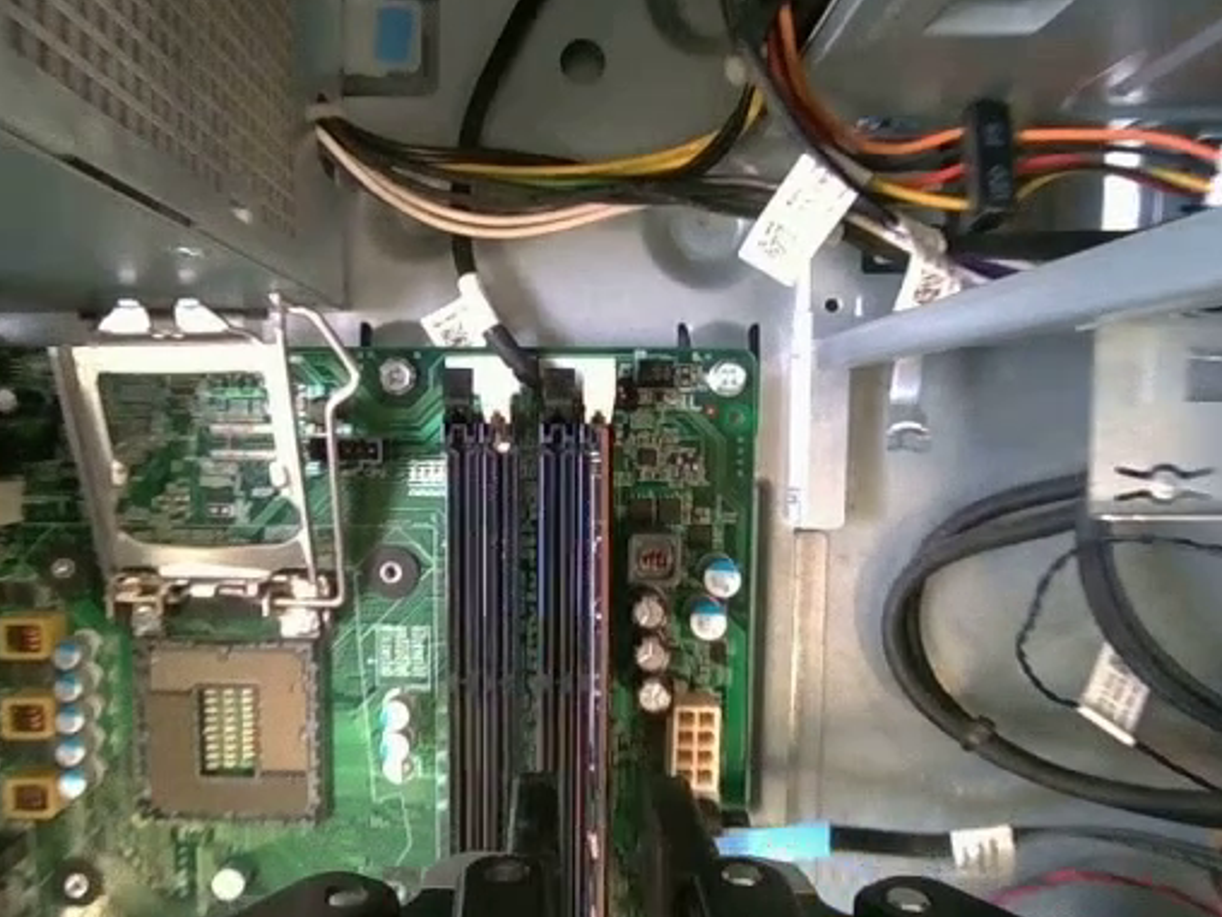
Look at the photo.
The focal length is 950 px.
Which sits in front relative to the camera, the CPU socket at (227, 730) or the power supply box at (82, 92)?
the power supply box

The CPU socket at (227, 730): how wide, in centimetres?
4.1 cm

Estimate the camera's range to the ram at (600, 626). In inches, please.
7.9 in

